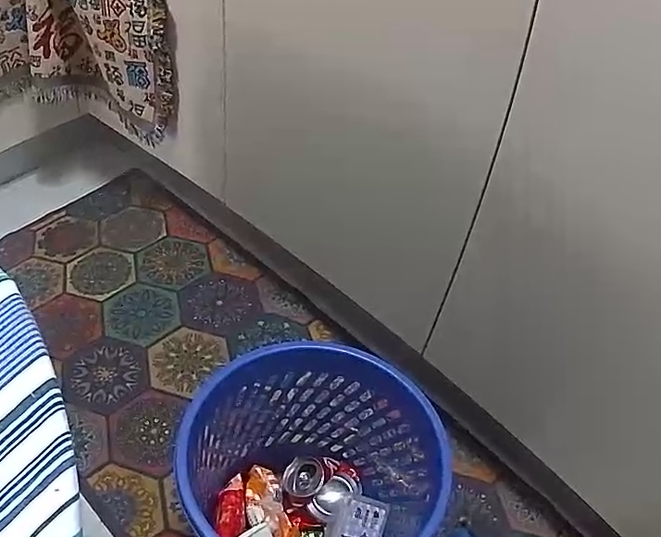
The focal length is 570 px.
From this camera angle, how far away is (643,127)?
1.399ft

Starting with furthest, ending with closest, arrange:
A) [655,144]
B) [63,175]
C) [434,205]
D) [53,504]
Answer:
[63,175] → [434,205] → [655,144] → [53,504]

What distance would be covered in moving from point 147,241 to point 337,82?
1.698 ft

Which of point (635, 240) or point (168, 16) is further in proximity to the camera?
point (168, 16)

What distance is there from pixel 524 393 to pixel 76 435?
1.960 feet

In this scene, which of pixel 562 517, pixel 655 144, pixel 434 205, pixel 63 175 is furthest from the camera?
pixel 63 175

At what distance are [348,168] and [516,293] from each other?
0.828 ft

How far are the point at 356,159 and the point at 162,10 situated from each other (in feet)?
1.249

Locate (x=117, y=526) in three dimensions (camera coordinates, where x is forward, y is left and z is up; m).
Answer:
(0.623, 0.261, -0.323)

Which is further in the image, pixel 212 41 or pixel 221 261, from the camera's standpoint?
pixel 221 261

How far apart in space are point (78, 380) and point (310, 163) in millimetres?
457

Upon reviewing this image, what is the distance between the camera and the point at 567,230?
20.78 inches

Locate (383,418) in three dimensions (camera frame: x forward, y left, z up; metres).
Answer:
(0.588, -0.059, -0.156)

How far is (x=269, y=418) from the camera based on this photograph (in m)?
0.611

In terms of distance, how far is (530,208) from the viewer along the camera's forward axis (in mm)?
548

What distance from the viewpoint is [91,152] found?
1181 millimetres

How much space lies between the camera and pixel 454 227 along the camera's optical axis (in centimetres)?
63.0

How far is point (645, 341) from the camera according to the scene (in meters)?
0.512

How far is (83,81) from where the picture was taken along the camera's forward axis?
0.971 meters

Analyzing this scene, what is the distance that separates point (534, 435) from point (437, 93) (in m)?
0.430

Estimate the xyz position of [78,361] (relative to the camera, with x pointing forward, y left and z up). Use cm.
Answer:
(78.6, 37.8, -13.6)

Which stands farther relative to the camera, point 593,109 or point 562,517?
point 562,517

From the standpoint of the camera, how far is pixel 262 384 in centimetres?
56.6
